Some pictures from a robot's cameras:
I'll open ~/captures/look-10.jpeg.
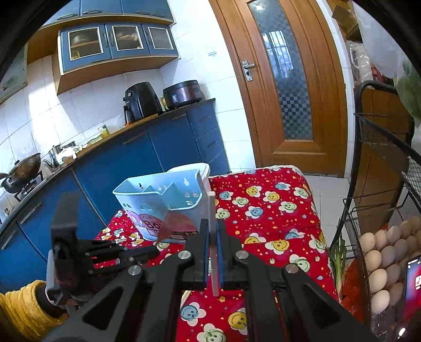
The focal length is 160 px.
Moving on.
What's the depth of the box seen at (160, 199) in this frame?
24.3 cm

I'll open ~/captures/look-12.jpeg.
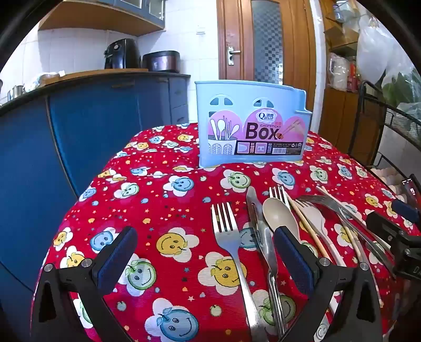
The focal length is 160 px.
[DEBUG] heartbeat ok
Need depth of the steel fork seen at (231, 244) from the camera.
14.0 cm

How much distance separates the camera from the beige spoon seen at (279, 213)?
15.7 cm

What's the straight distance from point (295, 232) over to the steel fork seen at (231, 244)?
6.4 cm

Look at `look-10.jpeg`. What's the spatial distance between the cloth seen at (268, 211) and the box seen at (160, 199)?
22.0 cm

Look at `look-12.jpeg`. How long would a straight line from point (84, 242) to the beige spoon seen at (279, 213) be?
21.1 cm

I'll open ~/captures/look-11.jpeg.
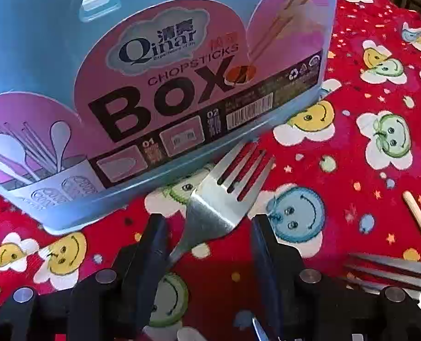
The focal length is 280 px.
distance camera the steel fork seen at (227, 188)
12.9 cm

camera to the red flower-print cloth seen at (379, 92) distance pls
14.8 cm

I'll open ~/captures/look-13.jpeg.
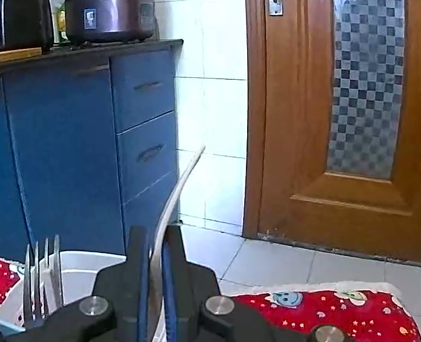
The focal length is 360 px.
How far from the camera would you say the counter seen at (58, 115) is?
80.9 cm

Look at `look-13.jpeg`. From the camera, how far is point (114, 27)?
104.7 cm

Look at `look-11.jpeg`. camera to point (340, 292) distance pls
6.9 cm

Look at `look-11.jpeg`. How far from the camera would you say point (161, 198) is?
13.1 cm

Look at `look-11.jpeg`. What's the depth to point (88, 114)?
8.9 cm

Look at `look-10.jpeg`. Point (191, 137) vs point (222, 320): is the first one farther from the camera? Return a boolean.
true

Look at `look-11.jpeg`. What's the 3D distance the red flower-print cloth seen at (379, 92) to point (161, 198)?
14.1 cm

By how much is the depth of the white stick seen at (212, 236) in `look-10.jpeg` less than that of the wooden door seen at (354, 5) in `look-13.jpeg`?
92.2 cm

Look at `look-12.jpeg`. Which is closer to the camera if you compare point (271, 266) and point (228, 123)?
point (271, 266)

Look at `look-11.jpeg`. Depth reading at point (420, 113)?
14.1 cm

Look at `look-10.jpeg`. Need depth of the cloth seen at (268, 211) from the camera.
32.6 cm

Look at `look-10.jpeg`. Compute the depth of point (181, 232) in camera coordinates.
28.1 cm

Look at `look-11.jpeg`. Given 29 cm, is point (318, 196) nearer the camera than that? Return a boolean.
true

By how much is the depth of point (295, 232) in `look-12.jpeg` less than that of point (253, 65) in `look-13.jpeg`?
108.7 cm

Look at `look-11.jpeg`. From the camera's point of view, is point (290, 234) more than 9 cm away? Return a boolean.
true

